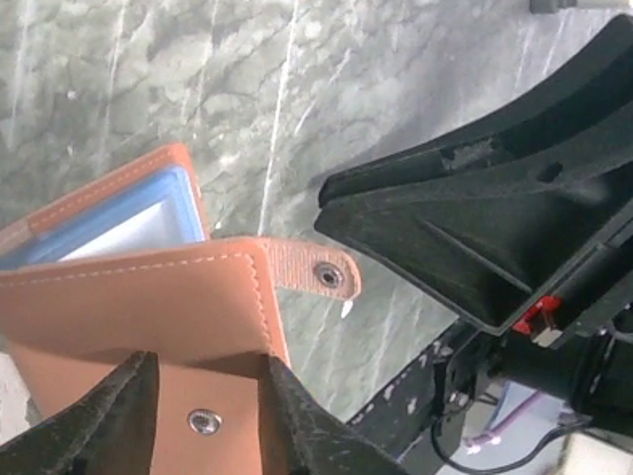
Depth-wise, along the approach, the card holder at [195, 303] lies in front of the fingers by 8 mm.
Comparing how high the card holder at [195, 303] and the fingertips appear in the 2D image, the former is higher.
